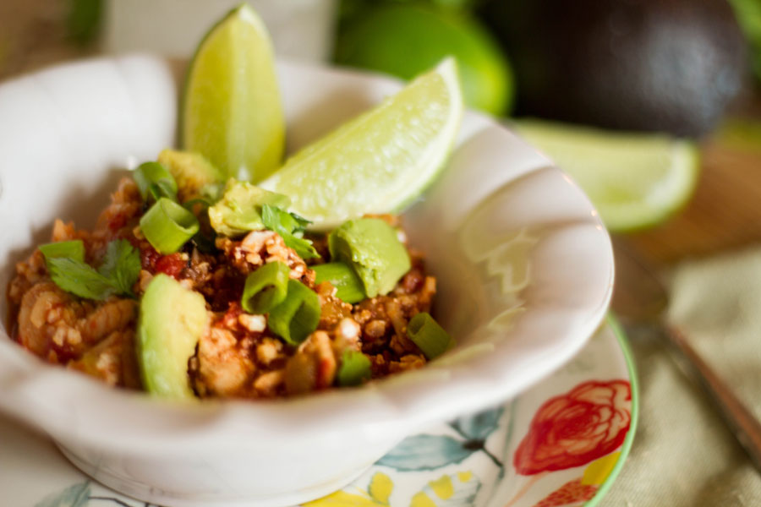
gripper opening for the avocado slice at <169, 336> = 1.3cm.
gripper opening for the green herb garnish at <101, 278> = 1.3cm.
gripper opening for the green onion slice at <295, 313> = 1.3cm.
gripper opening for the lime wedge at <376, 153> = 2.7cm.
the green herb garnish at <101, 278> distance from lens = 24.1cm.
farther object (the green onion slice at <295, 313> | the lime wedge at <376, 153>) = The lime wedge.
